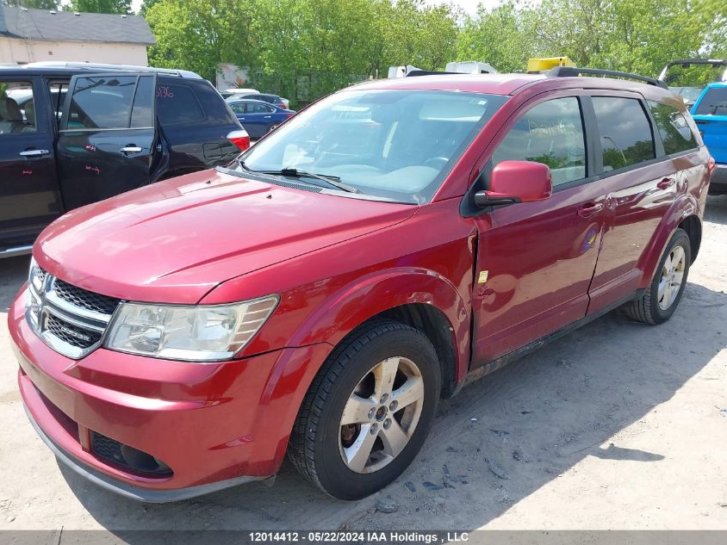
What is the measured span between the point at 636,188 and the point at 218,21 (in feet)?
136

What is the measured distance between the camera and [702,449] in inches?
125

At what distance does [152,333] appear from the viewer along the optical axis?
2.07 meters

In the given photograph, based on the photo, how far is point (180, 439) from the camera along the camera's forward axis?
203 centimetres

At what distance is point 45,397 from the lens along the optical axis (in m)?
2.45

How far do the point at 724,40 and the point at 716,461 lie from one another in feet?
118

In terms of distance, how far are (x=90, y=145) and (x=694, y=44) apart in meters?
35.0

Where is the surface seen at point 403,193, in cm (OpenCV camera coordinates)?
(19, -37, 280)

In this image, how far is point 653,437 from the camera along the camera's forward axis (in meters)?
3.27

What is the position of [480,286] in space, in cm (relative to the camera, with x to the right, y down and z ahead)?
(57, 7, 290)

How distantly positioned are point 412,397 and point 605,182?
194 cm

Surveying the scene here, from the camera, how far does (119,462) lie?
7.18ft

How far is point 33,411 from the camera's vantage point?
2505mm

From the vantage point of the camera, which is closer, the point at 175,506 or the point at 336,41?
the point at 175,506

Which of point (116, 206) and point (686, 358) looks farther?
point (686, 358)

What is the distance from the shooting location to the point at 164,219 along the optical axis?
259 cm

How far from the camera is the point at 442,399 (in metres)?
3.08

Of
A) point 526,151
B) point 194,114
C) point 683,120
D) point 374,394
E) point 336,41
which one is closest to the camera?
point 374,394

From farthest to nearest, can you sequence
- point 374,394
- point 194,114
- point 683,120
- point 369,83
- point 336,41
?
1. point 336,41
2. point 194,114
3. point 683,120
4. point 369,83
5. point 374,394

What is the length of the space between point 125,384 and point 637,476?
7.94 ft

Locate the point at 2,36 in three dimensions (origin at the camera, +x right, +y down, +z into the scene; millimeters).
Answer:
(-22802, -14895, 37578)

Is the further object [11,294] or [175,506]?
[11,294]

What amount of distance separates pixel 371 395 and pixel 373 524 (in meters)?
0.55
